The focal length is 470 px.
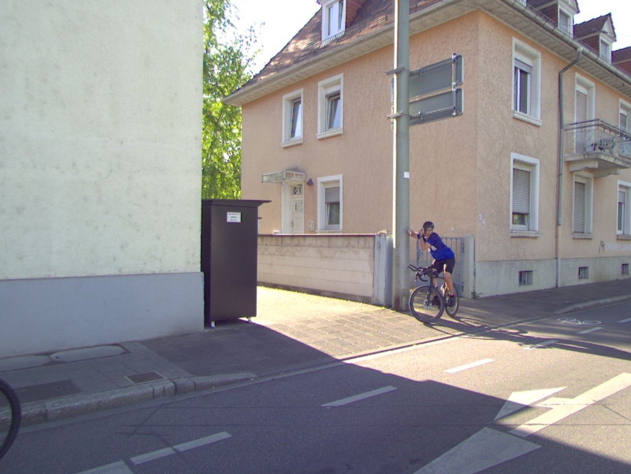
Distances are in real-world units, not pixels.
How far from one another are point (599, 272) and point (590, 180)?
10.6ft

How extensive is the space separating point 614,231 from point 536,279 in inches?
258

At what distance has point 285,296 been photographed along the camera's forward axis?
1074 cm

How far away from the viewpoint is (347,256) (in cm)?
1078

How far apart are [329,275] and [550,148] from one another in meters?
8.48

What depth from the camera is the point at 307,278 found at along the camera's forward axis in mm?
11904

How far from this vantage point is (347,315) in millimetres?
8599

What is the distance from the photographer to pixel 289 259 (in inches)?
493

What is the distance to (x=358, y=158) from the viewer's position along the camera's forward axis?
50.4ft

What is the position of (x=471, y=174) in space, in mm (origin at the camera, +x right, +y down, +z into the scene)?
(4034, -1540, 12247)

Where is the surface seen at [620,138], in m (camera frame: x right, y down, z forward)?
(10.94, -3.37, 16.96)

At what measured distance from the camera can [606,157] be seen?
15.4m

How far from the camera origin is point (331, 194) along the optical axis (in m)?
16.7

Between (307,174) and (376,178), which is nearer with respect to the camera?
(376,178)

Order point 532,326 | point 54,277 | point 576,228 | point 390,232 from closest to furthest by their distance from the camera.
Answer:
point 54,277, point 532,326, point 390,232, point 576,228

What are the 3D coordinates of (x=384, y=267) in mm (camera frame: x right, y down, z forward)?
(1445, 617, 9899)

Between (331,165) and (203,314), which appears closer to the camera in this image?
(203,314)

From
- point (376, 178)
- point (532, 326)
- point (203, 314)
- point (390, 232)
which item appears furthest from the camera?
point (376, 178)

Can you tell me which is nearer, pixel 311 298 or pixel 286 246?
pixel 311 298

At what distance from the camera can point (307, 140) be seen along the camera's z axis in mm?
17422

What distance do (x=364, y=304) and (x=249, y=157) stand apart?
12365 millimetres

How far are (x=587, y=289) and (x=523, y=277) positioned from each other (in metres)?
1.85

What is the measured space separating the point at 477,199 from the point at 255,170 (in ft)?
34.8
